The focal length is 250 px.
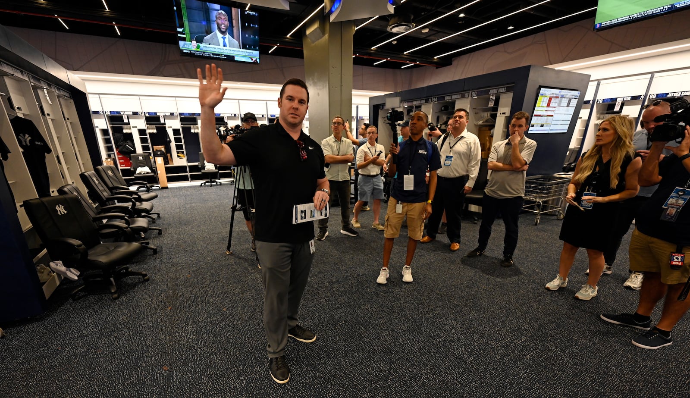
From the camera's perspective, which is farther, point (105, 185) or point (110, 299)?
point (105, 185)

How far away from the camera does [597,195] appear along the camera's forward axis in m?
2.18

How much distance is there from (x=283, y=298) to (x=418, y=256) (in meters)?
2.30

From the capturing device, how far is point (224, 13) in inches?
190

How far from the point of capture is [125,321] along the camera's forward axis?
218 cm

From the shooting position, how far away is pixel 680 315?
69.7 inches

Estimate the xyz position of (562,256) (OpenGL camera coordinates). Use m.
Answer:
(2.18, -0.58, -2.55)

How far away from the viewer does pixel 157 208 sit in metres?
5.83

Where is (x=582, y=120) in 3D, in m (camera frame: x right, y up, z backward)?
(6.87, 2.25, -7.32)

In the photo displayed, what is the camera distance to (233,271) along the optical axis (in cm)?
303

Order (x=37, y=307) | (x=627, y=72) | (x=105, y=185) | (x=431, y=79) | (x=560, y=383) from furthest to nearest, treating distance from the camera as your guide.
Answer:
(x=431, y=79), (x=627, y=72), (x=105, y=185), (x=37, y=307), (x=560, y=383)

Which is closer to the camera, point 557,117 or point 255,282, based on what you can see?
point 255,282

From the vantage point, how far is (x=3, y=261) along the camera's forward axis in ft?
6.63

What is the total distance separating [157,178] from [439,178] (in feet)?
29.2

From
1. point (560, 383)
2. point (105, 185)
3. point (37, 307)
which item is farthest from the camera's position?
point (105, 185)

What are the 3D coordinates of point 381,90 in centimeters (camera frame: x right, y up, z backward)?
(166, 502, -1170)

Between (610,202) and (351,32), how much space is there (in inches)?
185

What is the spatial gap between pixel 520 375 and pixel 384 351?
90cm

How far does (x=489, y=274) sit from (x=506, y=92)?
12.3 feet

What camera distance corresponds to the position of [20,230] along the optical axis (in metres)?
2.13

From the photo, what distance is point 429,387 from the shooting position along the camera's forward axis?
160cm

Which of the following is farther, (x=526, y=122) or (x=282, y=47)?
(x=282, y=47)

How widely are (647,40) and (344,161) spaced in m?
8.12
